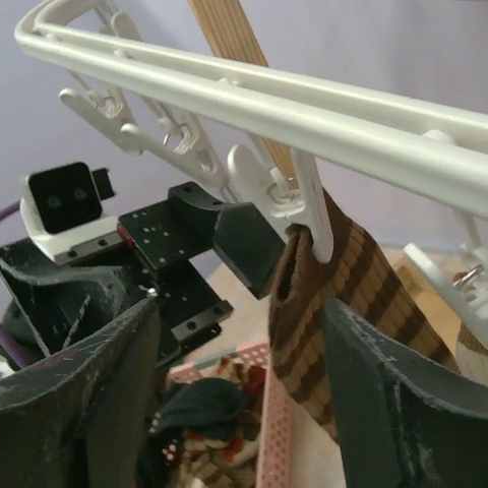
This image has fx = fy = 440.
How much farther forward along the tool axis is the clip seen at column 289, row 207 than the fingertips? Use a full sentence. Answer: Depth-wise, along the approach, the clip seen at column 289, row 207 lies in front of the fingers by 7.5 centimeters.
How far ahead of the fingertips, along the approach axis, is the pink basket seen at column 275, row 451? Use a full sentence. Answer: Along where the gripper points, the separation between its tips and the pink basket is 7.3 centimeters.
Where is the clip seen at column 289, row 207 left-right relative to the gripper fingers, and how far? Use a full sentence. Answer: The side-to-side move that centers the gripper on the clip seen at column 289, row 207 is 2.2 centimeters right.
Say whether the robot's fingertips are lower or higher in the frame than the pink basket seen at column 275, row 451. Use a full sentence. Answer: The robot's fingertips are higher in the frame.
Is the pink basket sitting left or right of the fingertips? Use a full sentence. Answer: Relative to the gripper, the pink basket is on the right.
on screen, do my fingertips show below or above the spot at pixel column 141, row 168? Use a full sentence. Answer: In the picture, the fingertips are below the spot at pixel column 141, row 168.
